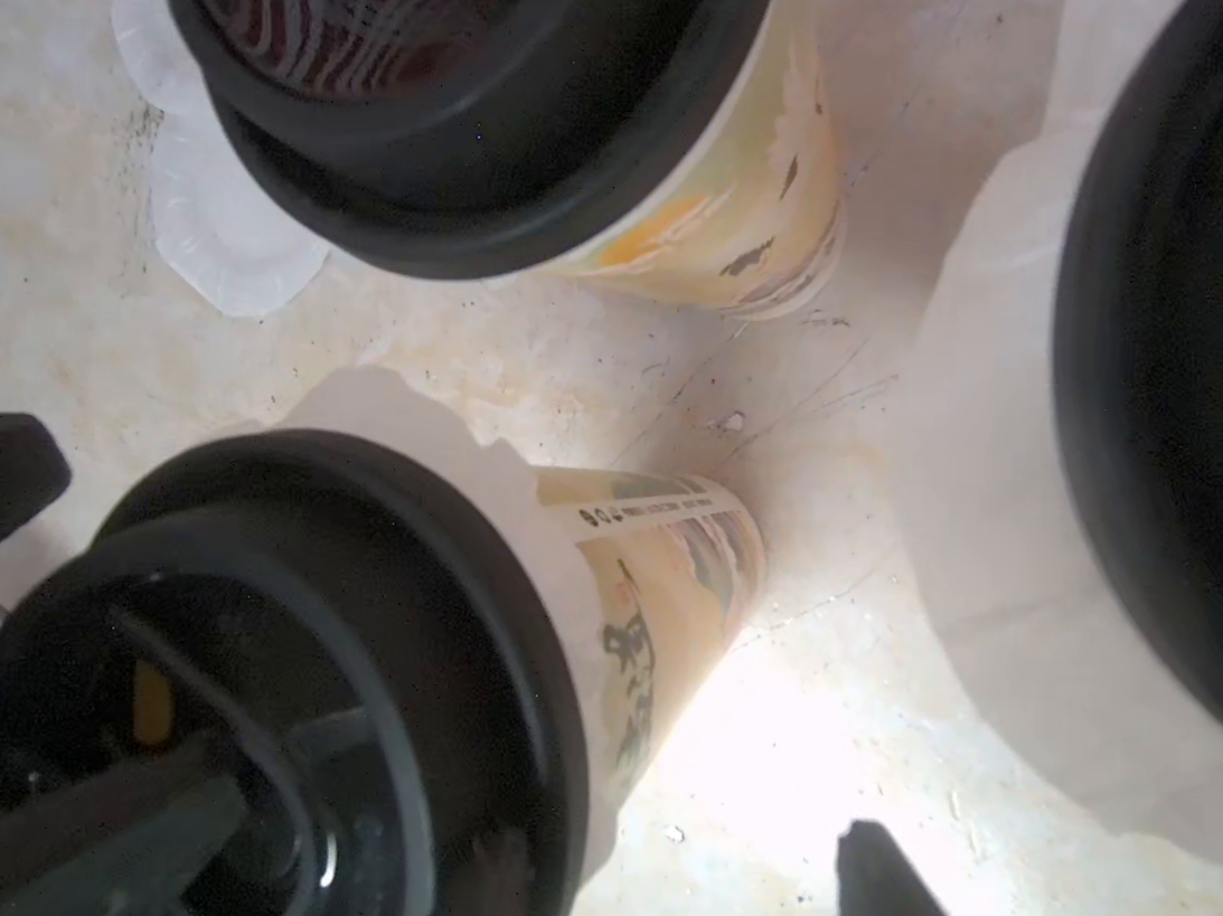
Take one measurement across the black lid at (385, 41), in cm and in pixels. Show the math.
True size ≈ 7.1 cm
Endpoints: (187, 41), (753, 41)
Size in the image = 753 − 187 = 566 px
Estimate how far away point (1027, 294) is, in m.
0.080
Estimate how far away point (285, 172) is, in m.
0.102
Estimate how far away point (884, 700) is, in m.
0.251
